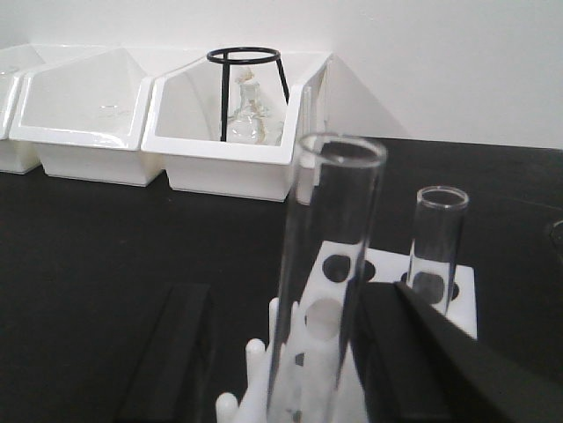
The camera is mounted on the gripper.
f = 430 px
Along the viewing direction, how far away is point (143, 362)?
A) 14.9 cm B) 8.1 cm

B

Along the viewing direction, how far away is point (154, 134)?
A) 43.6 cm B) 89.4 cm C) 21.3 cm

A

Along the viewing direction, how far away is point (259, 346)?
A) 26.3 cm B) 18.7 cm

B

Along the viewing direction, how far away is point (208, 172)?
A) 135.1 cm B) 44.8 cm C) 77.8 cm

B

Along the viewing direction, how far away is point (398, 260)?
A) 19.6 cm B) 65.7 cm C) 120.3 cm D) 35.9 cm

A

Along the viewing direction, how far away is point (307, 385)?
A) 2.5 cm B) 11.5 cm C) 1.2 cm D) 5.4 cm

B

